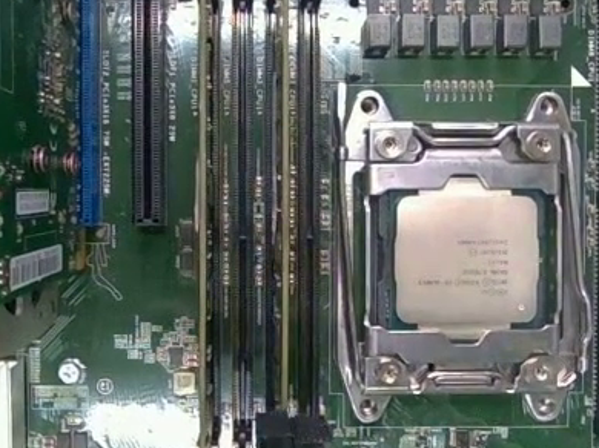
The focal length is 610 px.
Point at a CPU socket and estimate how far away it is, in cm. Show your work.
Pixel: (463, 298)
Endpoints: (463, 123), (463, 392)
Apparent size = 392 - 123 = 269 px
True size: about 8.2 cm
Distance = focal length * true size / apparent size = 610 * 8.2 / 269 = 18.6 cm
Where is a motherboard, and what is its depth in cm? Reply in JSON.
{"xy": [177, 138], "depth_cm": 18.9}
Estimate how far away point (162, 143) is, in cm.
18.7
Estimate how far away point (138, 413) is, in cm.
19.1
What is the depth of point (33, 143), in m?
0.141
